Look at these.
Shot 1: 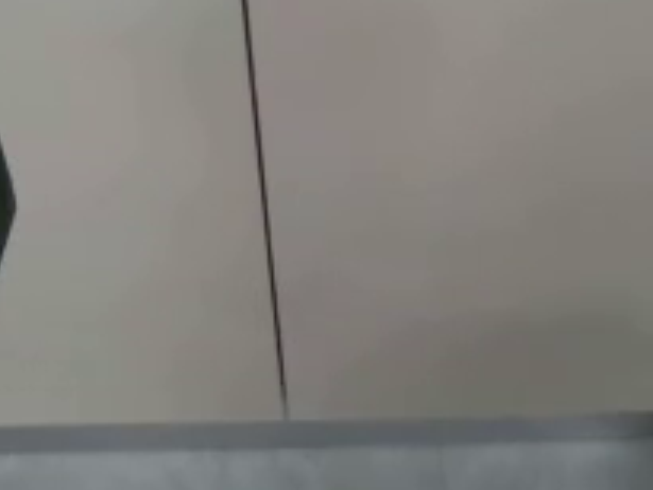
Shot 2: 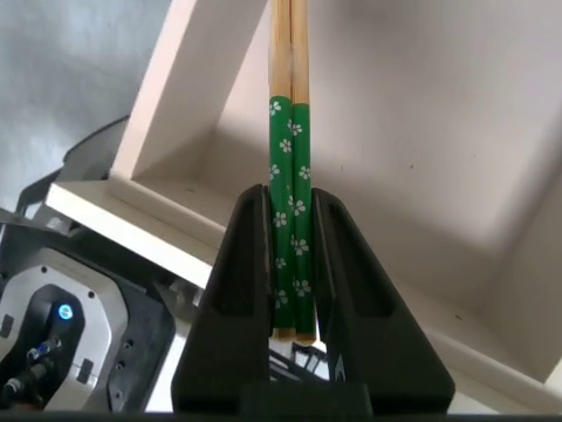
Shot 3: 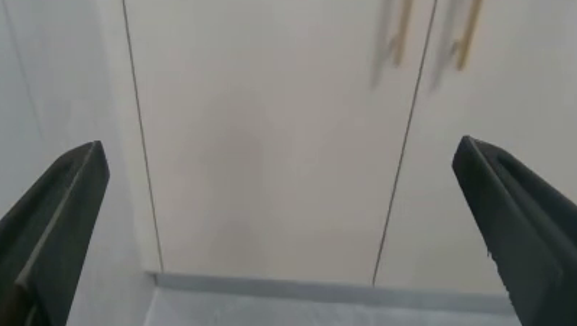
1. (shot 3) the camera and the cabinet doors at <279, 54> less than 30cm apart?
No
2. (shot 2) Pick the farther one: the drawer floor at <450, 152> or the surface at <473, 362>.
drawer floor at <450, 152>
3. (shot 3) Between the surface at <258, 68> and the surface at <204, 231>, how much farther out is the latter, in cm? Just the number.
15.6
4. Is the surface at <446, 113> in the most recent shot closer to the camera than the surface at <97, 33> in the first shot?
No
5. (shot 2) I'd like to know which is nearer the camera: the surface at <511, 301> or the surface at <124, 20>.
surface at <511, 301>
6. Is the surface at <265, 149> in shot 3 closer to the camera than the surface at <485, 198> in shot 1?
No
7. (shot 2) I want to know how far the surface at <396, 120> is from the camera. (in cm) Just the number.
38.3
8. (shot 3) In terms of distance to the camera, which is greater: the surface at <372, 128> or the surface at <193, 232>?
surface at <193, 232>
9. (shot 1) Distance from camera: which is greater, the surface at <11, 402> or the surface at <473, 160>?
surface at <11, 402>
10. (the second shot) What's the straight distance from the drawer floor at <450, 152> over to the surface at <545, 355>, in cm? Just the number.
19.1
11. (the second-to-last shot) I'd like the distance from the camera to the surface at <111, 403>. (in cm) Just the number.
34.6
